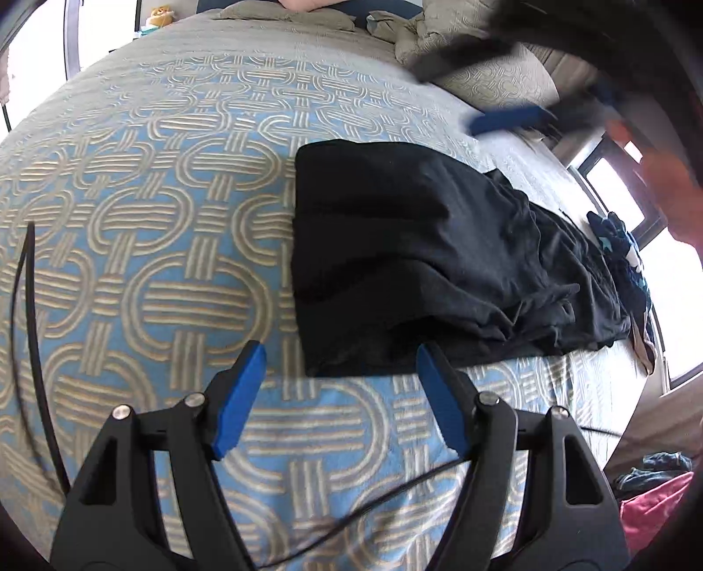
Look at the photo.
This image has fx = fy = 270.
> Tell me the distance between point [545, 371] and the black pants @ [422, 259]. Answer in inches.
6.6 in.
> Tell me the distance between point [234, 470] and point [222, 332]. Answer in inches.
2.7 in.
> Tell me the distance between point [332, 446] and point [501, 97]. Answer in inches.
37.1 in.
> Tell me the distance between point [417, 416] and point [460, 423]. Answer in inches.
2.8 in.
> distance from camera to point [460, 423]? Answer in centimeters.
6.8 cm.
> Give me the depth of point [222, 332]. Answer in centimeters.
12.5 cm.
